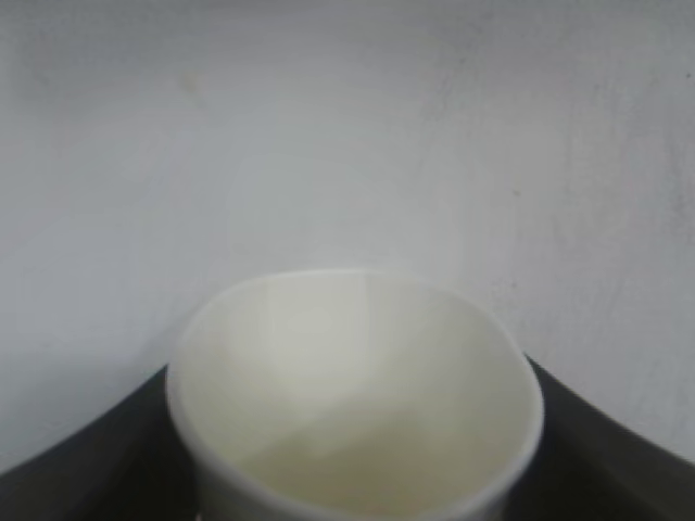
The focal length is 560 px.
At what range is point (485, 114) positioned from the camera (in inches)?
4.92

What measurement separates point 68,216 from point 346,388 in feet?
0.266

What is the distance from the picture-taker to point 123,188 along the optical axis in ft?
0.450

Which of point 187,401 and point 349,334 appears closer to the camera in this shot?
point 187,401

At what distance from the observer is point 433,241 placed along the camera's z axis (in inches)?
5.16

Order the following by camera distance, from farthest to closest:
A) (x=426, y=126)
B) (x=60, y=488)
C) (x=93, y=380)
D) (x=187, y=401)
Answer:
1. (x=93, y=380)
2. (x=426, y=126)
3. (x=187, y=401)
4. (x=60, y=488)

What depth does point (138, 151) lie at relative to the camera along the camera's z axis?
0.135 metres

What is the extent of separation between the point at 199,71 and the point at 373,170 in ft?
0.151

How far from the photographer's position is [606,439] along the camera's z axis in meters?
0.080

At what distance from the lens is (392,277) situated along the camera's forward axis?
0.439 feet

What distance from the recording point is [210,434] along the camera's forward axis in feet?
0.362

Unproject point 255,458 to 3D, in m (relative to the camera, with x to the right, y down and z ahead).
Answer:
(-0.023, 0.049, 0.130)

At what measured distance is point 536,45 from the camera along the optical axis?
121mm

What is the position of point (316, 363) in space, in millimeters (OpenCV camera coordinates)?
(-9, 29, 138)

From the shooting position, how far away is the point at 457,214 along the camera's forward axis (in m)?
0.129

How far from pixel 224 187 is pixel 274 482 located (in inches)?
2.82

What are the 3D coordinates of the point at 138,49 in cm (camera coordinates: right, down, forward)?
(-5.0, -4.6, 13.1)

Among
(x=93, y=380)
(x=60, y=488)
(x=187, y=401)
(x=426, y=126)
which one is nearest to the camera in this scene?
(x=60, y=488)

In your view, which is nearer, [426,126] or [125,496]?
[125,496]

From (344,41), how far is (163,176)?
5.3 cm

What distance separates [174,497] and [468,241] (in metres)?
0.080

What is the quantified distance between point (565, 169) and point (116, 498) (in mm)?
106

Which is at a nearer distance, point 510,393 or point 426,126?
point 510,393
